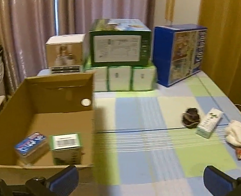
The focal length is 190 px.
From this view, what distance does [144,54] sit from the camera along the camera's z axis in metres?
0.648

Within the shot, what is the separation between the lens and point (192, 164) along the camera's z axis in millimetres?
414

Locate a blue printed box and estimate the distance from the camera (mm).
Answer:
(180, 54), 709 mm

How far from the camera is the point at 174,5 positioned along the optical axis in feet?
3.524

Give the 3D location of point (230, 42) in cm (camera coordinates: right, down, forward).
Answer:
(56.8, -31.1, 87.7)

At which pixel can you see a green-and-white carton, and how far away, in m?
(66, 149), 0.308 m

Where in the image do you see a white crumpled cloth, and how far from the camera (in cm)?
(239, 134), 43.6 cm

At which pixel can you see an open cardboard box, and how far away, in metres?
(18,101), 0.464 metres

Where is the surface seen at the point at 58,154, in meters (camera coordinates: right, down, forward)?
(-0.109, 0.094, 0.311)

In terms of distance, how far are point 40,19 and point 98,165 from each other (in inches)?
58.56

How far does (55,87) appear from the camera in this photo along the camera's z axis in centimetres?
54.4

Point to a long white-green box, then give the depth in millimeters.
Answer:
(210, 123), 505 millimeters

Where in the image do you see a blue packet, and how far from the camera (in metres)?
[31,146], 0.406 metres

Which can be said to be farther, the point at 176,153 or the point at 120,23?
the point at 120,23

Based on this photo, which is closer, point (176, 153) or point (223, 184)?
point (223, 184)

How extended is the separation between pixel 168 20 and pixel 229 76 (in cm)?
53.0

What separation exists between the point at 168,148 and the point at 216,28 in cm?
70.2

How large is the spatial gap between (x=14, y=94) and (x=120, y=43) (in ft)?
1.192

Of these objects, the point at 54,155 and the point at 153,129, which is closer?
the point at 54,155

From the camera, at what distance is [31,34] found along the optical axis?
1.536 metres

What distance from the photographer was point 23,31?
148.3cm

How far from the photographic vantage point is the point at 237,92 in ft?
3.460

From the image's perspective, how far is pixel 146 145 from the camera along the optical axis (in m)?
0.477
